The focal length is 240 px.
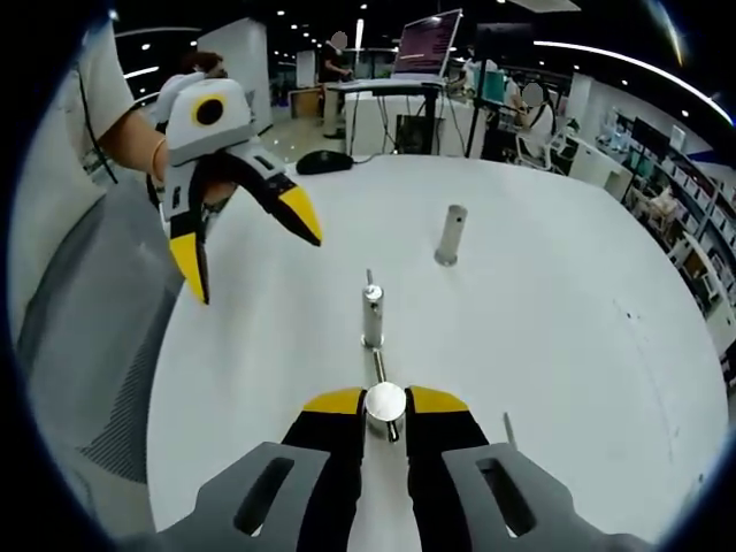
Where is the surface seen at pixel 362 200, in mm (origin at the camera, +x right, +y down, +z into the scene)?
(-24, -121, 352)

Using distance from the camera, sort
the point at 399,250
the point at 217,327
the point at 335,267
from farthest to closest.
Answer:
the point at 399,250 > the point at 335,267 > the point at 217,327

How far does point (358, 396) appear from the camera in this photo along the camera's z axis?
0.332ft

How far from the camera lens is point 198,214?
13.2 cm

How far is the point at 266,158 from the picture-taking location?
17.4 centimetres

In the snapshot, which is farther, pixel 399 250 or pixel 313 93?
pixel 313 93

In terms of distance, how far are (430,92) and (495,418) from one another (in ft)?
2.706

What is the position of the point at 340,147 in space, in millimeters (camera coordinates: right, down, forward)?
(-487, -1703, 2763)

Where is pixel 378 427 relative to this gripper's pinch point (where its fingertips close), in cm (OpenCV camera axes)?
(-0.4, 4.1, 2.4)

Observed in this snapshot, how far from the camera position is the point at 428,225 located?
31.2 centimetres

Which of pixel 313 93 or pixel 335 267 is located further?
pixel 313 93

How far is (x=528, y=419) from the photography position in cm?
14.7

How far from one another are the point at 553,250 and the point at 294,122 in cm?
546.3

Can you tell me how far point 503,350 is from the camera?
19.2cm

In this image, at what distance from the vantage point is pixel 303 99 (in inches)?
145.83

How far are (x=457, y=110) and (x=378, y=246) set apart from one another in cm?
189.8

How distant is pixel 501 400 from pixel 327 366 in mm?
144

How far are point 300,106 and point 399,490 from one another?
546.1 cm

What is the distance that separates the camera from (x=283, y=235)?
0.293 m

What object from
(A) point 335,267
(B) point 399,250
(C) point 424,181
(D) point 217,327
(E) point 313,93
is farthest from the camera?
(E) point 313,93

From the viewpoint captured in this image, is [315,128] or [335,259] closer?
[335,259]

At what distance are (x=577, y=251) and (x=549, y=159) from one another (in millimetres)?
2064

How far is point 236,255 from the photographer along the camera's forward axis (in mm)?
266

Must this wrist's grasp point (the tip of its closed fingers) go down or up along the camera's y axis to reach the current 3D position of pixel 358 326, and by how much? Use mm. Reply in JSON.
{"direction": "up", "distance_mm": 23}

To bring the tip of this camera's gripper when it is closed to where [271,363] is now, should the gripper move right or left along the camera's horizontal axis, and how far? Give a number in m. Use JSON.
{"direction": "left", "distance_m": 0.092}

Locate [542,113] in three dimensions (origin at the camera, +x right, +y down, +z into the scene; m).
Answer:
(1.366, -1.408, 1.331)

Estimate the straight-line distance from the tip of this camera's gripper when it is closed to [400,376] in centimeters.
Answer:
5.5
